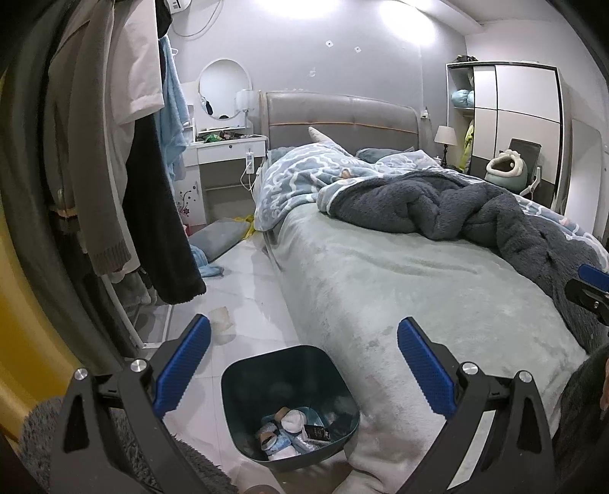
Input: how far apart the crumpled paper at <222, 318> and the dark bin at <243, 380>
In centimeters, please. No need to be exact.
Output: 52 centimeters.
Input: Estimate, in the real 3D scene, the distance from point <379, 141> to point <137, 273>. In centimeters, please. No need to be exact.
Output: 200 centimeters.
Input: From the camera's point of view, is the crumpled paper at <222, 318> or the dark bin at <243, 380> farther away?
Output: The crumpled paper.
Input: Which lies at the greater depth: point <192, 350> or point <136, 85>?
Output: Point <136, 85>.
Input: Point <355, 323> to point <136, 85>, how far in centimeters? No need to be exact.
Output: 62 centimeters.
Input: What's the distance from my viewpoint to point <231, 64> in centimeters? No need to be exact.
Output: 137 centimeters.
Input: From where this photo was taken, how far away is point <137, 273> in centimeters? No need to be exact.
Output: 64 centimeters.
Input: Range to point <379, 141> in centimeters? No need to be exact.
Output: 182 centimeters.
